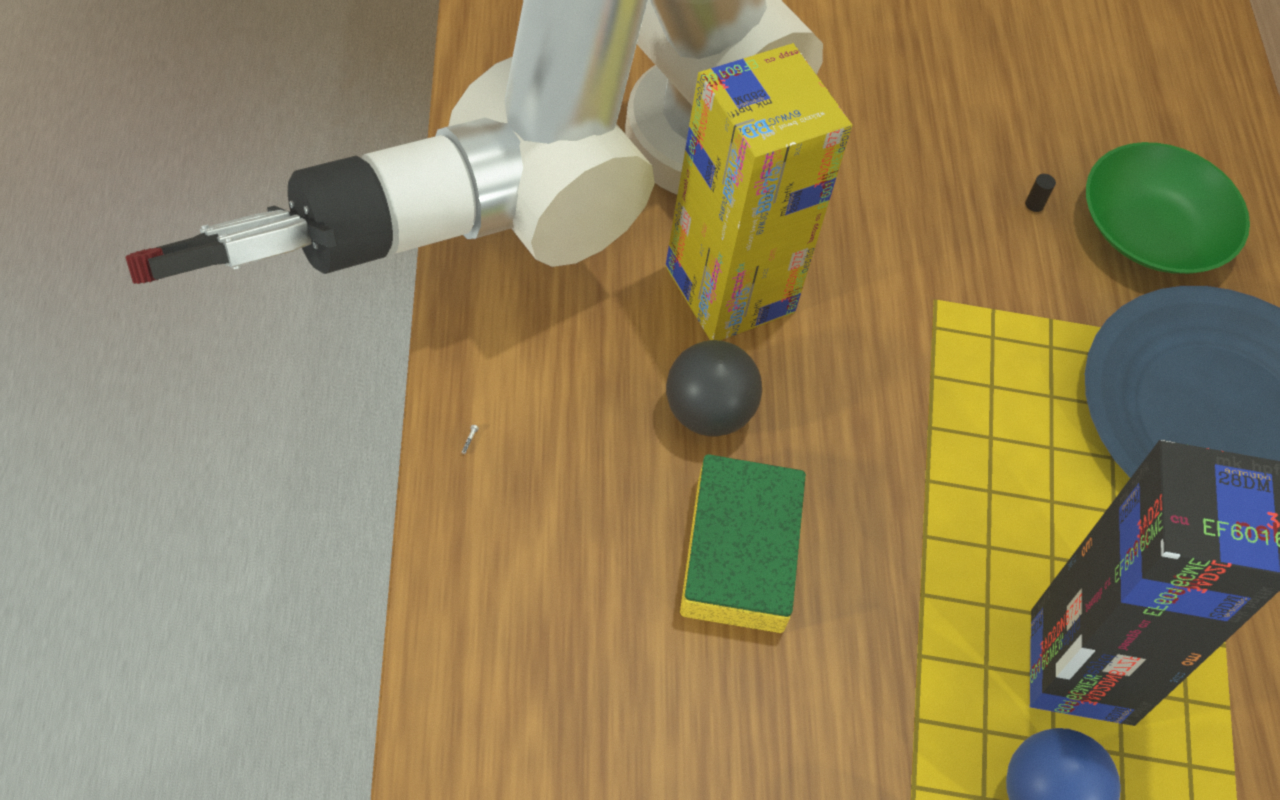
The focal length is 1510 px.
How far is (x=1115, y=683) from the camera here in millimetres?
924

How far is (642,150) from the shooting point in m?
1.161

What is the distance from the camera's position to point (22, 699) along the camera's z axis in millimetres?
1704

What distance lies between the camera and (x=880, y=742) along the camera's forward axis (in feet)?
3.133

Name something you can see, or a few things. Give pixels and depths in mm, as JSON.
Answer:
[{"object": "bowl", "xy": [1167, 208], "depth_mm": 1208}]

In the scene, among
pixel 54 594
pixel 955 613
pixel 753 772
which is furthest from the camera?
pixel 54 594

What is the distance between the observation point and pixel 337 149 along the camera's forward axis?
2.164 meters

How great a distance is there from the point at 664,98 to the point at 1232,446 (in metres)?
0.498

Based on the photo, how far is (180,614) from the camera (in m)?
1.774

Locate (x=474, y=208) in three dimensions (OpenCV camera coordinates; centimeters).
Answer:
(-10.8, -12.5, 98.4)

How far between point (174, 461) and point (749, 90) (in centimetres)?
116.0

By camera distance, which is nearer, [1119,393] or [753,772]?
[753,772]

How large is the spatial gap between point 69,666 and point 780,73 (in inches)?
46.59

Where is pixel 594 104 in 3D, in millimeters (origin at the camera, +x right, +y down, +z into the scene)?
(-29, -189, 966)

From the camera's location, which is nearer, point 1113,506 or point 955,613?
point 1113,506

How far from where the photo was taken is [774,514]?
3.271ft

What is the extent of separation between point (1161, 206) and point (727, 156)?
0.435 m

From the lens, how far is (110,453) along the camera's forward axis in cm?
187.7
